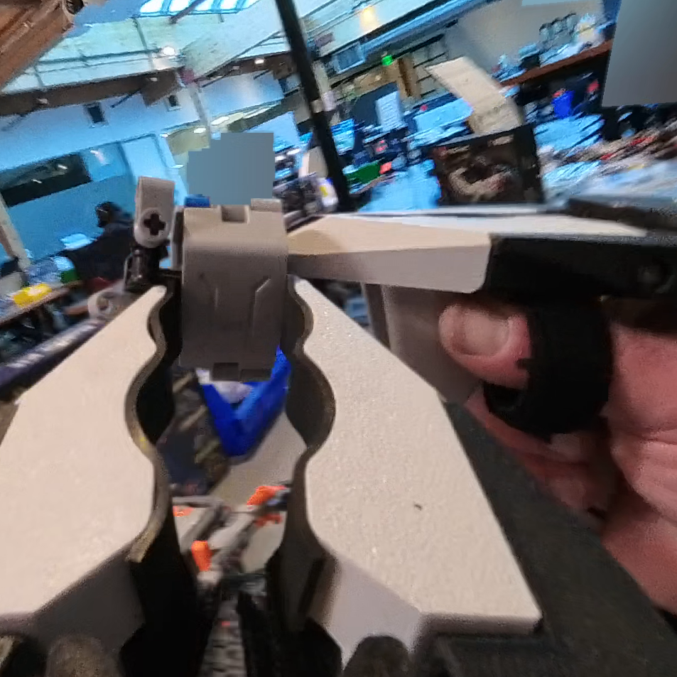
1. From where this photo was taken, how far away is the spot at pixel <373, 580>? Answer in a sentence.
From the lens, the spot at pixel <373, 580> is about 6.7 centimetres away.
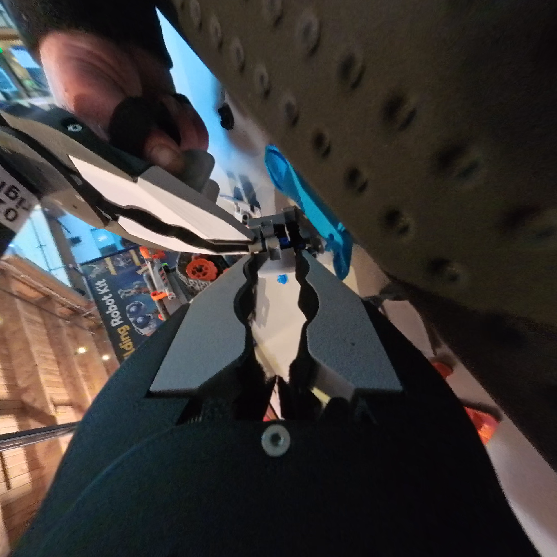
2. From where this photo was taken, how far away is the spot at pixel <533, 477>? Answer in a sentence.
From the lens, the spot at pixel <533, 477> is about 10.2 centimetres away.
